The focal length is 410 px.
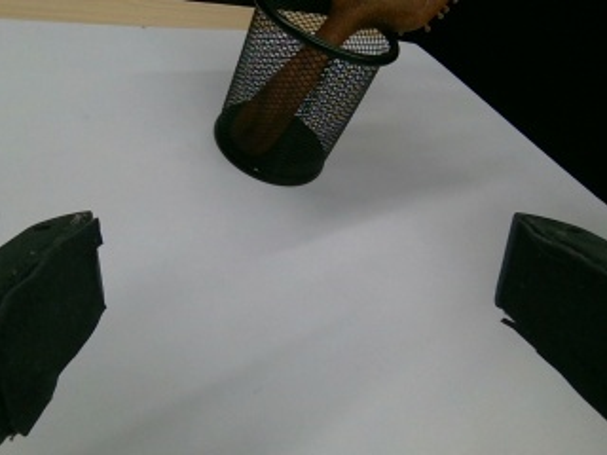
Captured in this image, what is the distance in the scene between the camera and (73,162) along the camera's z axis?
21.4 cm

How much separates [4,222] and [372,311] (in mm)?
192

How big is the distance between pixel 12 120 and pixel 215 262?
139 mm

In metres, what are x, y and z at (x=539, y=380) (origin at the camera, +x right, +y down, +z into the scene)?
(0.141, 0.092, 0.258)

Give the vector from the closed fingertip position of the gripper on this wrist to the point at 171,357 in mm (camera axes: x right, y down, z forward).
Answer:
(-58, 49, 58)

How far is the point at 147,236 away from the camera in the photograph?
20.4cm

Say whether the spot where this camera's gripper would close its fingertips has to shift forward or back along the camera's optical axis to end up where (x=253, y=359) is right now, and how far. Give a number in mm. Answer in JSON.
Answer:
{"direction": "forward", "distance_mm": 74}

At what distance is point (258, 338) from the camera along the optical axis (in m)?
0.194

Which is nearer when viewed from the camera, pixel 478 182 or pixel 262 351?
pixel 262 351

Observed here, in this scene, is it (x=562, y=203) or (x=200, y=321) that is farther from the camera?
(x=562, y=203)

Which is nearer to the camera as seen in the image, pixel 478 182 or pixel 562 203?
pixel 478 182

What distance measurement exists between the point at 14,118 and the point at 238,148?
128mm

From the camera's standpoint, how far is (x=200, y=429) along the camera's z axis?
0.519 ft

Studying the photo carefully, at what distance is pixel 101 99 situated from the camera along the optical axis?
256 mm

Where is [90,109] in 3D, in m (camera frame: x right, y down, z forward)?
(-0.133, -0.074, 0.245)

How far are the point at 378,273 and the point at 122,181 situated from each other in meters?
0.161

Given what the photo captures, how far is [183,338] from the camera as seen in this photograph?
178 mm

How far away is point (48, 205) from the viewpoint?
19.1 cm

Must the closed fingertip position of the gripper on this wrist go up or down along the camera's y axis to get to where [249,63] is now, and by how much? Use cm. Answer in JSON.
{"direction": "up", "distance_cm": 10.0}

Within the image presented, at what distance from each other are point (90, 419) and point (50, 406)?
0.015 m

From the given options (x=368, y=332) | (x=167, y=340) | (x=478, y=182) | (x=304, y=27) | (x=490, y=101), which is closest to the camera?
(x=167, y=340)

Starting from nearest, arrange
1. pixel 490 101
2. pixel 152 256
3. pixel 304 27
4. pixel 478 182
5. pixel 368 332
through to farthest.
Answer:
pixel 152 256
pixel 368 332
pixel 304 27
pixel 478 182
pixel 490 101

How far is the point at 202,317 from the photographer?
18.9 cm

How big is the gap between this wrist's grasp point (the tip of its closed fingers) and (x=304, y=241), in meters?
0.135

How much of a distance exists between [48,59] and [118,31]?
0.074m

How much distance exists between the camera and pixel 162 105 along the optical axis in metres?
0.277

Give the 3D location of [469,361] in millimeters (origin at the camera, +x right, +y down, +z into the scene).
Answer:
(95, 77, 243)
